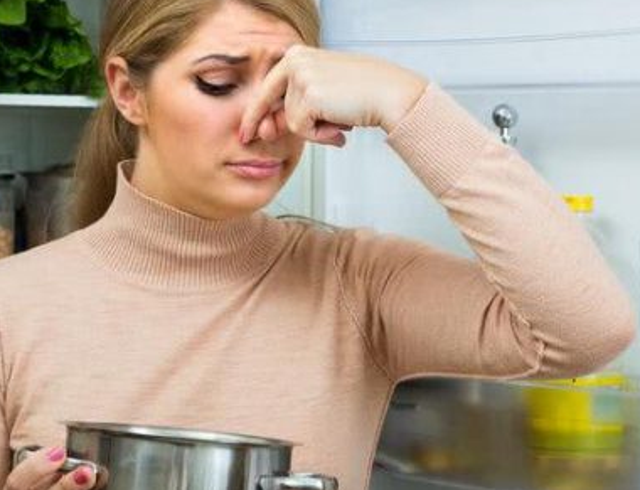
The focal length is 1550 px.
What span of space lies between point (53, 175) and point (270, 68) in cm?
92

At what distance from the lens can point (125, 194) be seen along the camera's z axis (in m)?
1.38

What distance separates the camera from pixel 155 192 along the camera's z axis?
4.49 ft

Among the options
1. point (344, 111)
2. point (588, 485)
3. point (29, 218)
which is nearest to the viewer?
point (344, 111)

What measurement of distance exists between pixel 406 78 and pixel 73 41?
3.07ft

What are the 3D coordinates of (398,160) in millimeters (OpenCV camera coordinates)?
(90, -97, 1779)

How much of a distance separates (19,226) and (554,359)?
1.19 meters

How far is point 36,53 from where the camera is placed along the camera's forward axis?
6.72ft

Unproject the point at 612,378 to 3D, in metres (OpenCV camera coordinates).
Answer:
(0.30, 0.14, 1.60)

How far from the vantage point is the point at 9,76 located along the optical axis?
2.04m

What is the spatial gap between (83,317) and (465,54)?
1.79 feet

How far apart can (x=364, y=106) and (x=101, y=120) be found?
1.26 feet

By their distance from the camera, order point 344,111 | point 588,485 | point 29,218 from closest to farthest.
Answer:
point 344,111
point 588,485
point 29,218

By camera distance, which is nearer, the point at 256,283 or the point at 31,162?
the point at 256,283

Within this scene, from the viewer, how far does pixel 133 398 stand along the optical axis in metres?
1.31

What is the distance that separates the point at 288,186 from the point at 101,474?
949 mm

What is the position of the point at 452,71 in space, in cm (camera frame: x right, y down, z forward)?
(14, -18, 165)

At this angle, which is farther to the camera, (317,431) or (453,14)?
(453,14)

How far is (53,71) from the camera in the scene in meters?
2.05

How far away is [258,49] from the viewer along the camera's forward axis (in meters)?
1.31

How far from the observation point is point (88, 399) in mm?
1301

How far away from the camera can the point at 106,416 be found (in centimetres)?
130

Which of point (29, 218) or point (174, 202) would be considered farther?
point (29, 218)
